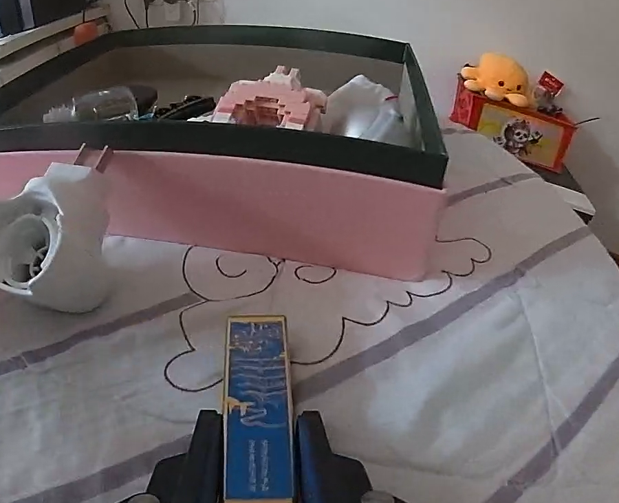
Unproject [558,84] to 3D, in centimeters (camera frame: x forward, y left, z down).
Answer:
(106.4, -76.3, -53.2)

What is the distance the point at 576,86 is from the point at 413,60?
118.8 cm

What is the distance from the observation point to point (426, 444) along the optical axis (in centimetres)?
11.6

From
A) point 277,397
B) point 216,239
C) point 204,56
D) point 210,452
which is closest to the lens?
point 210,452

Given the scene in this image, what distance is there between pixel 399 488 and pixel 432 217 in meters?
0.097

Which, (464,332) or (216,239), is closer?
(464,332)

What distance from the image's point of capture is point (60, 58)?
0.920 feet

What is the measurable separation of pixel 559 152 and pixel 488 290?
3.612 ft

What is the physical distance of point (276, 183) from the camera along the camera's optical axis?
16.0cm

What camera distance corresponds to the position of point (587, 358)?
148mm

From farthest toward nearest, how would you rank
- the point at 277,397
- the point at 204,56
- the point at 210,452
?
1. the point at 204,56
2. the point at 277,397
3. the point at 210,452

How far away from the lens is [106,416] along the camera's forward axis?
11.6 cm

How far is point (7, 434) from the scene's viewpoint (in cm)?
10.3

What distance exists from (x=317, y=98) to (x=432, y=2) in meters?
1.114

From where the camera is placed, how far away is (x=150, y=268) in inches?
6.73

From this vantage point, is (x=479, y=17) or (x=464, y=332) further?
(x=479, y=17)

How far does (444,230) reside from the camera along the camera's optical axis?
0.207 m

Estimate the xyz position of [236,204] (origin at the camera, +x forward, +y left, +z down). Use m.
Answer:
(0.168, 0.029, -0.019)

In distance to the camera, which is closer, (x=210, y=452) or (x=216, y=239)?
(x=210, y=452)

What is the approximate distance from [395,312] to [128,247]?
0.120m

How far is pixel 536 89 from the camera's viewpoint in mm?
1075

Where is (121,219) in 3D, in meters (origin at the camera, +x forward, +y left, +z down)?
(0.181, 0.085, -0.017)

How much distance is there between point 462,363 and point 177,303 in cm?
10.9
